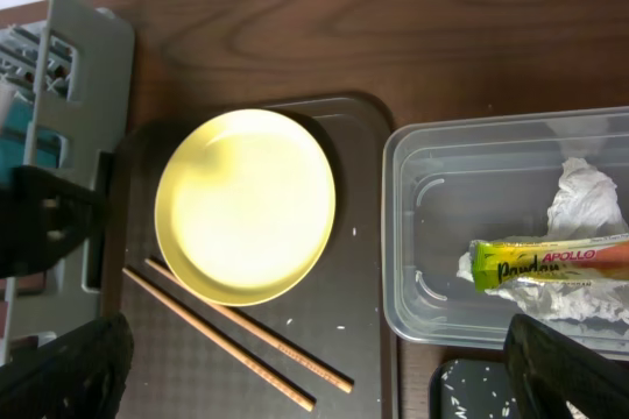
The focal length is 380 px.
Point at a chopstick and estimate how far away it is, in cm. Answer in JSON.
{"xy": [289, 390], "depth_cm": 33.3}
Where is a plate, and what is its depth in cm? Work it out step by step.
Position in the image: (245, 207)
Edges: (245, 109), (245, 304)
Span in pixels = 304 - 109 = 195 px
Physical span ≈ 18.7 cm
Depth = focal length · physical span / span in pixels = 380 · 18.7 / 195 = 36.4 cm
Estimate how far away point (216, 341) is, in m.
0.36
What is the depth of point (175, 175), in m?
0.39
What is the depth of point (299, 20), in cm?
39.2
